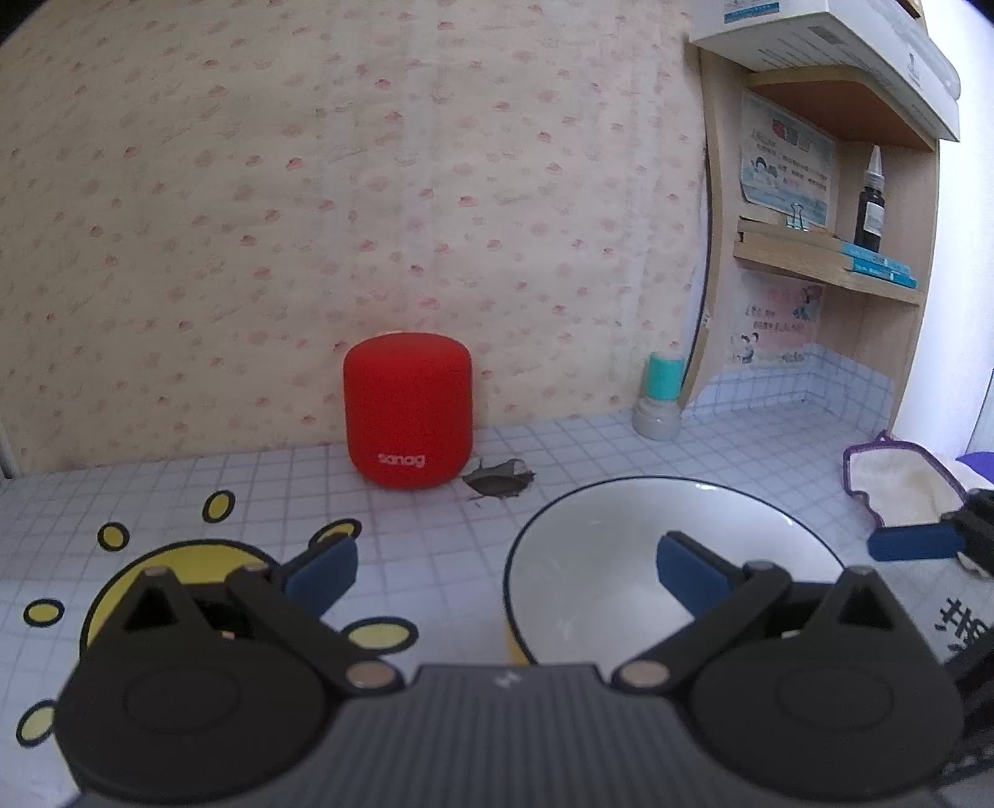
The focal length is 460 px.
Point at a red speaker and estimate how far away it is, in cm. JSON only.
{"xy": [410, 411], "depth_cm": 24.9}
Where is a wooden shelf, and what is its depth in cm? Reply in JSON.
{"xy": [827, 261], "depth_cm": 24.5}
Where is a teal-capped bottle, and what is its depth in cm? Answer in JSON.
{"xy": [659, 404], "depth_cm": 34.2}
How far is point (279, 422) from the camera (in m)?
0.30
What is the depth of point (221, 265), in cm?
23.7
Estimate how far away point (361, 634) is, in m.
0.17
